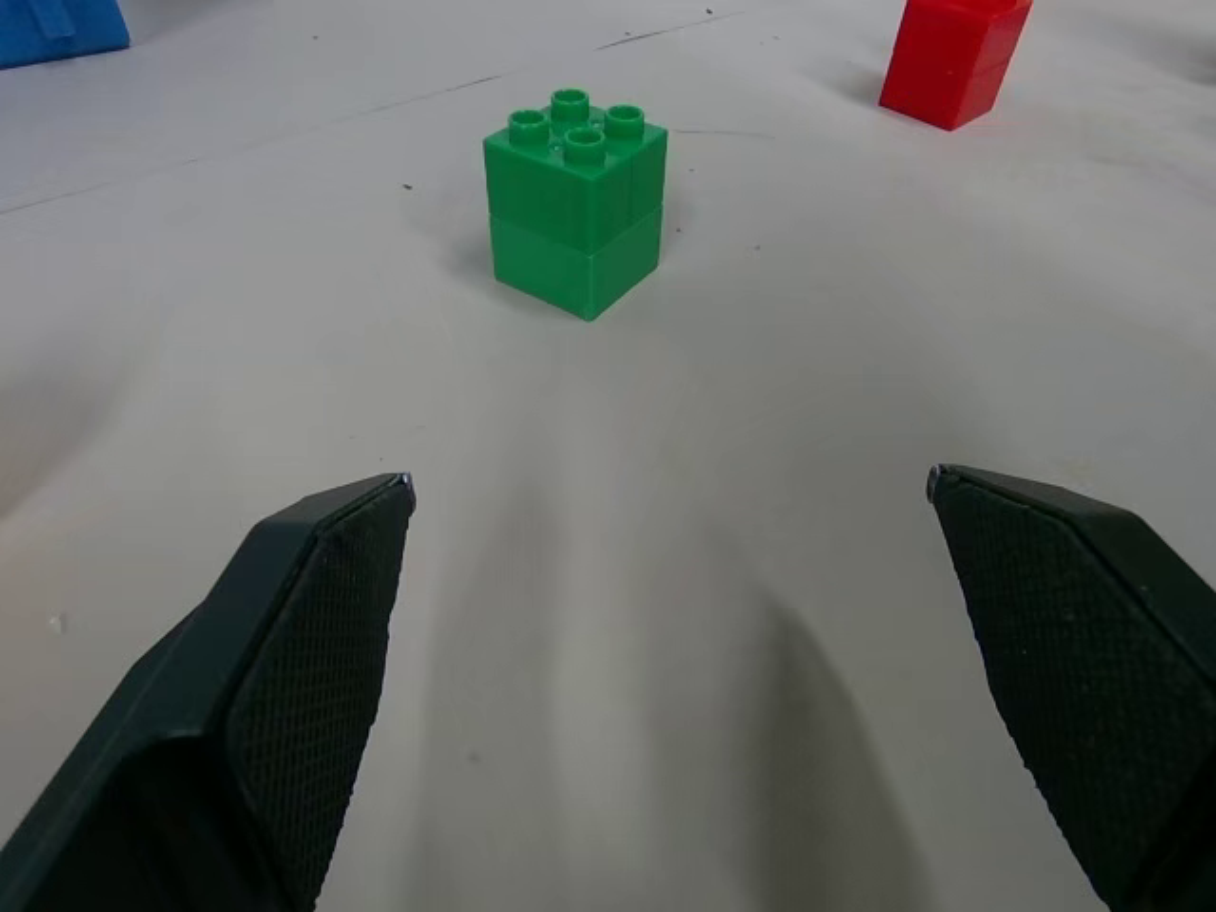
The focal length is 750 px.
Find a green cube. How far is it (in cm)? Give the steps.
Position in the image: (576, 208)
Edge pixels: (565, 311), (579, 89)
Size in pixels = sqrt((579 - 565)^2 + (311 - 89)^2) = 222 px
True size: about 5.1 cm
Distance = focal length * true size / size in pixels = 750 * 5.1 / 222 = 17.2 cm
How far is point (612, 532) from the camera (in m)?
0.138
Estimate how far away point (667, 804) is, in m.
0.105
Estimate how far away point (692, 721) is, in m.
0.114
